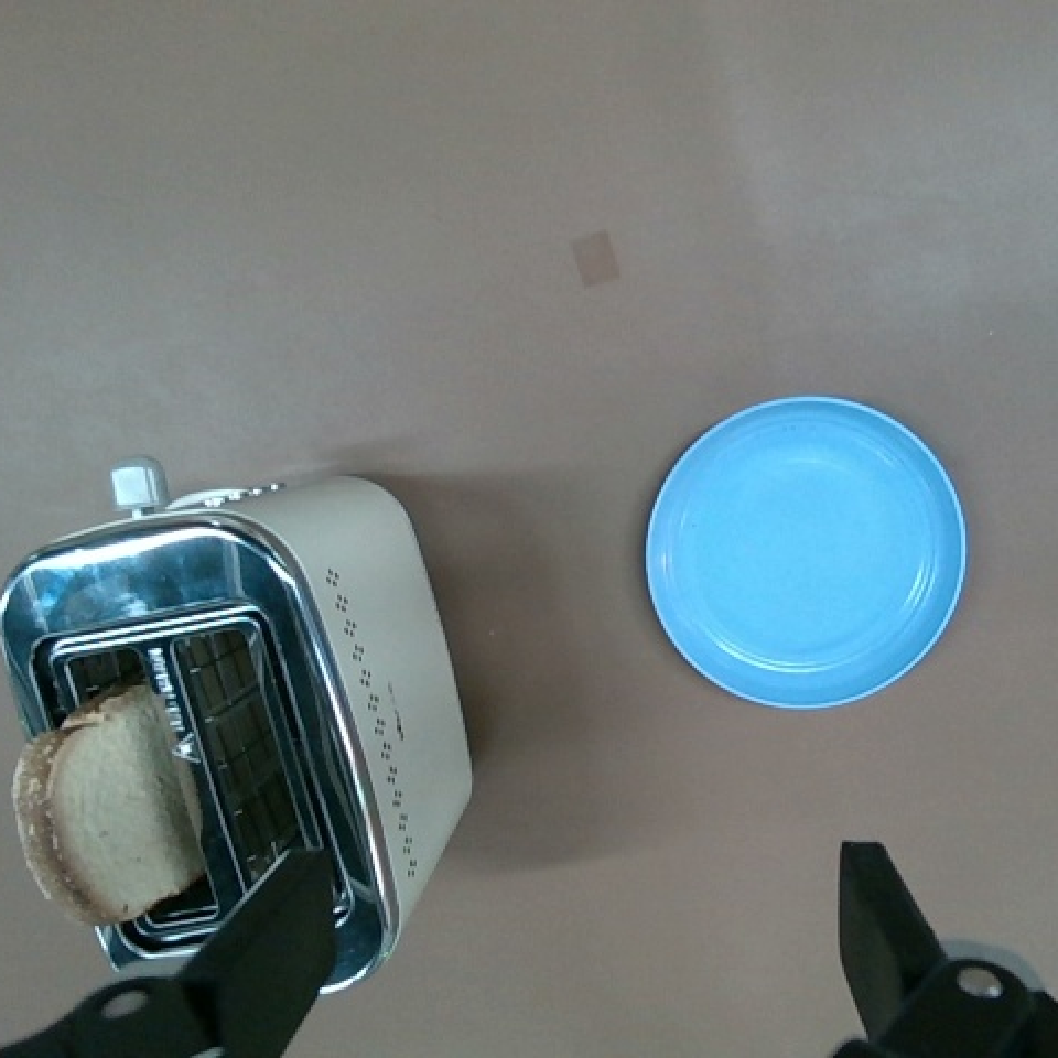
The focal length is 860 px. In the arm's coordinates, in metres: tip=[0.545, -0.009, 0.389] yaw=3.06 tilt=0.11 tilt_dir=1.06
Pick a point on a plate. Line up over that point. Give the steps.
Plate: at (807, 534)
Spot straight below the gripper: (658, 522)
Error right in the picture: about 0.094 m
Error up in the picture: about -0.011 m
Picture right, in the arm's axes = (cos(yaw), sin(yaw)) = (cos(3.06), sin(3.06)) = (-0.997, 0.082)
Picture up, in the arm's axes = (-sin(yaw), cos(yaw)) = (-0.082, -0.997)
Move = error right * picture right + error up * picture up = 0.094 * (-0.997, 0.082) + (-0.011) * (-0.082, -0.997) = (-0.093, 0.019) m
New position = tip + move = (0.545, -0.009) + (-0.093, 0.019) = (0.452, 0.010) m
Length of the move = sqrt((-0.093)^2 + 0.019^2) = 0.095 m
Already lined up (within 0.02 m)? 0.095 >= 0.02, so no
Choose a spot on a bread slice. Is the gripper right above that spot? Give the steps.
Bread slice: at (102, 792)
Spot straight below the gripper: (658, 522)
Error right in the picture: about -0.243 m
Error up in the picture: about -0.085 m
Picture right, in the arm's axes = (cos(yaw), sin(yaw)) = (cos(3.06), sin(3.06)) = (-0.997, 0.082)
Picture up, in the arm's axes = (-sin(yaw), cos(yaw)) = (-0.082, -0.997)
Move = error right * picture right + error up * picture up = -0.243 * (-0.997, 0.082) + (-0.085) * (-0.082, -0.997) = (0.249, 0.065) m
New position = tip + move = (0.545, -0.009) + (0.249, 0.065) = (0.794, 0.056) m
Length of the move = sqrt(0.249^2 + 0.065^2) = 0.257 m
Lined up (within 0.02 m)? 0.257 >= 0.02, so no
